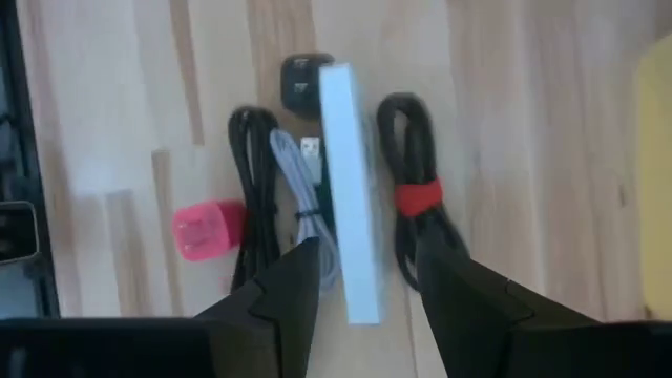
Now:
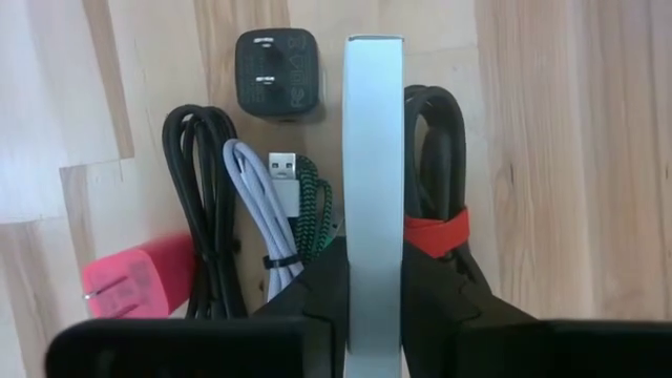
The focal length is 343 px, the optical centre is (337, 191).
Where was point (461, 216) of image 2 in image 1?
[434, 183]
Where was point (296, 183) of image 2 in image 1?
[320, 158]
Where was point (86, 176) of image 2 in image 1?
[169, 158]
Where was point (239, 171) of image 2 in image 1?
[280, 150]
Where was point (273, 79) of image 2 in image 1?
[306, 87]
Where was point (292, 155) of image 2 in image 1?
[317, 139]
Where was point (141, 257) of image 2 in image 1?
[213, 207]
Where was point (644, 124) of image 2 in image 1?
[577, 121]
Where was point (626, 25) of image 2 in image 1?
[561, 50]
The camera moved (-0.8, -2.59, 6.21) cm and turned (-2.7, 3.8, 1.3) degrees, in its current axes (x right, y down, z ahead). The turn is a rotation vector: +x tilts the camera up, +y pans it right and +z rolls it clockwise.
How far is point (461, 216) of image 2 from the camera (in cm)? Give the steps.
Same point in image 1: (434, 183)
Lens distortion: small
Without the rotation = (434, 183) rotated by (2.7, -3.8, -1.3) degrees = (410, 165)
Disparity in x = 410 - 461 = -51 px
Pixels from centre = 410 - 337 = 73 px
Depth = (focal length × move right - pixels from centre × move ahead) / disparity = (343 × (-0.8) - 73 × 6.21) / (-51) = (-274.4 - 453.33) / (-51) = -727.73 / (-51) = 14.3 cm
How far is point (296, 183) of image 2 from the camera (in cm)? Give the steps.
Same point in image 1: (320, 158)
Lens distortion: small
Without the rotation = (320, 158) rotated by (2.7, -3.8, -1.3) degrees = (296, 142)
Disparity in y = 142 - 183 = -41 px
Pixels from centre = 142 - 191 = -49 px
Depth = (focal length × move down - pixels from centre × move ahead) / disparity = (343 × (-2.59) - (-49) × 6.21) / (-41) = (-888.37 - (-304.29)) / (-41) = -584.08 / (-41) = 14.2 cm
